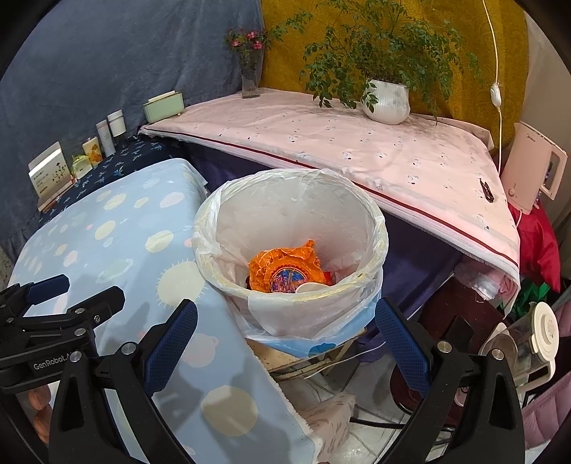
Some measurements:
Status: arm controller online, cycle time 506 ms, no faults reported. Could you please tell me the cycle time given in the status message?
506 ms

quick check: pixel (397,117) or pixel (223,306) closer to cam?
pixel (223,306)

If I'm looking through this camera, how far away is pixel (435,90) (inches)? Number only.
20.9

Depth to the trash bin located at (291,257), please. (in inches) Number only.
14.7

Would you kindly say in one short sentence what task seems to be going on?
An orange wrapper seems to be getting thrown away in a lined bin.

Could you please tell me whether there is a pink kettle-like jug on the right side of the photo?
Yes, there is.

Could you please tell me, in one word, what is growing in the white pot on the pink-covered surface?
Plant

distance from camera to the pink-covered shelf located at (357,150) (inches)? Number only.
15.2

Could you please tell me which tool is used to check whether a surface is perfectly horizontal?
A spirit level

